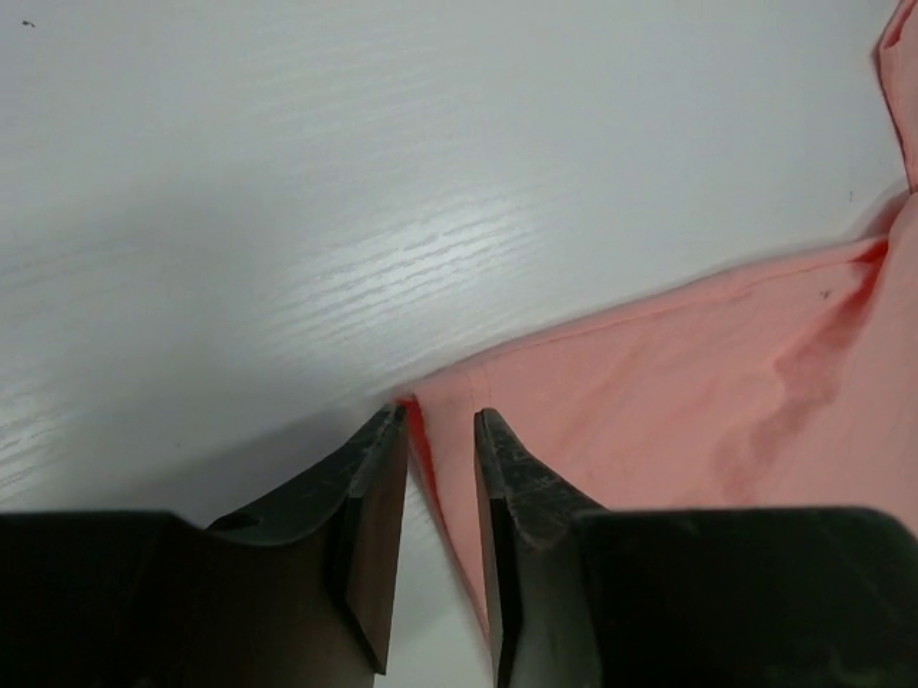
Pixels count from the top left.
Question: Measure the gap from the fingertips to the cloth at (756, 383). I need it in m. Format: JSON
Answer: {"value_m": 0.182}

